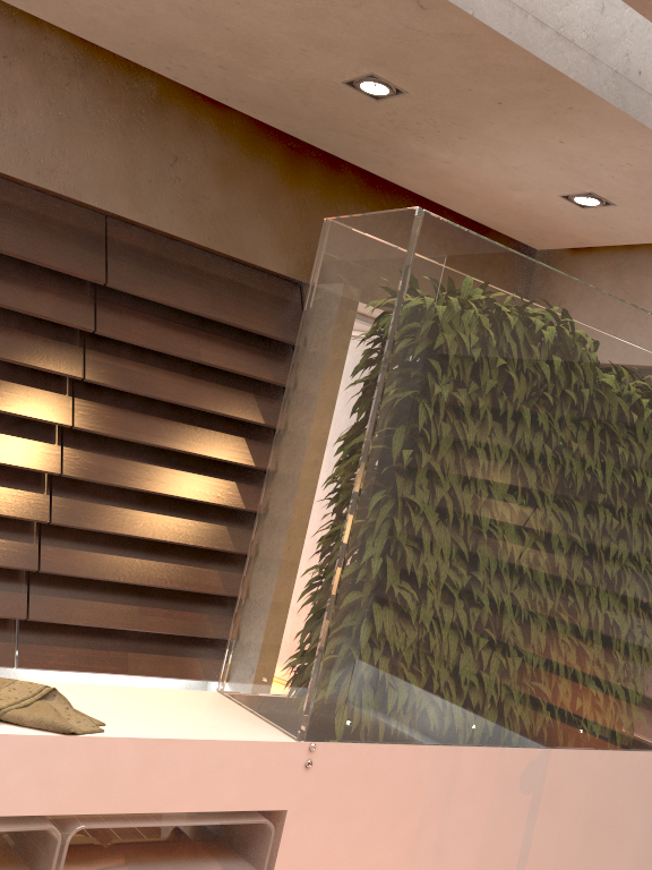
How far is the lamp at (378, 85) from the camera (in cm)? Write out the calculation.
Edge pixels: (346, 83), (403, 93)
Actual size ≈ 19.9 cm
Size in the image = √((403 - 346)² + (93 - 83)²) = 58 px
Focal length ≈ 1000 px
Depth = focal length × actual size / size in the image = 1000 × 19.9 / 58 = 343.1 cm
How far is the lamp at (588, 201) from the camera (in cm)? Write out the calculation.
Edge pixels: (562, 195), (614, 205)
Actual size ≈ 21.4 cm
Size in the image = √((614 - 562)² + (205 - 195)²) = 53 px
Depth = focal length × actual size / size in the image = 1000 × 21.4 / 53 = 403.8 cm
